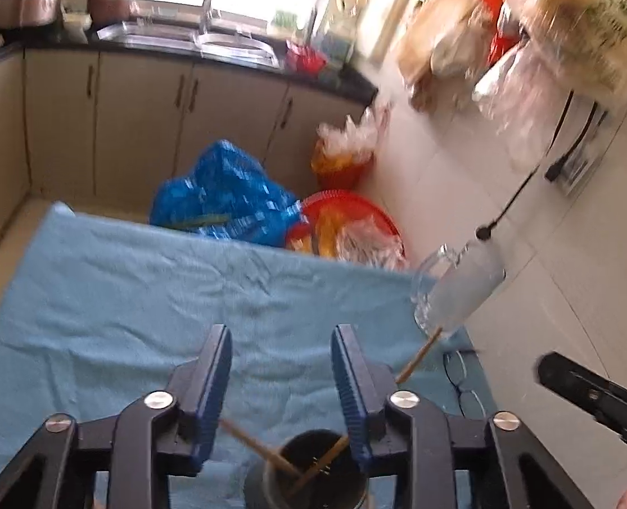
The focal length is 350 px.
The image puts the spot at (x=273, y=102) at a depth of 1.216 metres.
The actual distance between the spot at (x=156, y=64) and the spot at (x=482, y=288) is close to 1.216 metres.
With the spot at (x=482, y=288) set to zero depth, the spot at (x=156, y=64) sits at 0.552 metres.
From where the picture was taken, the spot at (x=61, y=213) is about 0.409 metres away.
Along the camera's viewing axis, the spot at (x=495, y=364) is 0.619 metres out.
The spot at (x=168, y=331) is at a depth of 0.363 metres.
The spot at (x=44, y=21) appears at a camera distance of 0.784 metres.
